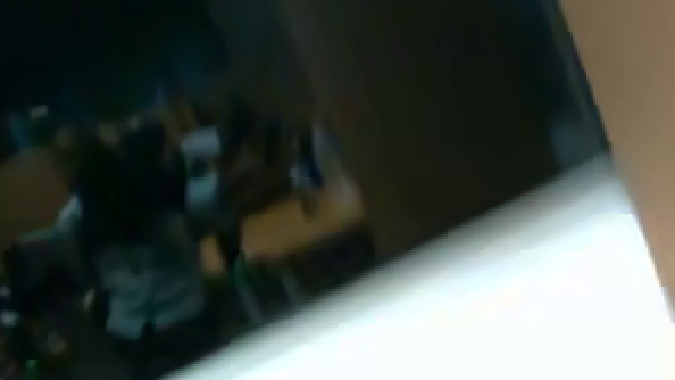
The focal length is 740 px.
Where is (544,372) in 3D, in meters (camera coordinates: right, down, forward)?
(0.159, 0.139, 0.553)

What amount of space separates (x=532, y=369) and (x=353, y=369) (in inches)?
5.57

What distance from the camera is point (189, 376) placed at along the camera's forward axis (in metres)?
0.515

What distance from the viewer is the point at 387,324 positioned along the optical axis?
0.525 metres

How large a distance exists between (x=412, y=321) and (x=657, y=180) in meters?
0.204

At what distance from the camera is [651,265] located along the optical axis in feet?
1.873

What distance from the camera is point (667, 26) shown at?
0.445m

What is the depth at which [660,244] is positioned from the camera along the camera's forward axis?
1.810ft

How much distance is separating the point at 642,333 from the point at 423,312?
185 millimetres

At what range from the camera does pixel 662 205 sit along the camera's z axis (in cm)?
52.9

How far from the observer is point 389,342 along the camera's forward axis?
1.723ft

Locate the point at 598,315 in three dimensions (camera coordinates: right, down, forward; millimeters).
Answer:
(204, 98, 563)

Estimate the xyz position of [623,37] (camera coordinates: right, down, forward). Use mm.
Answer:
(191, -101, 485)

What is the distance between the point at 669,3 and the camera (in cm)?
43.3

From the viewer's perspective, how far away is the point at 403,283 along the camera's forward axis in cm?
53.9
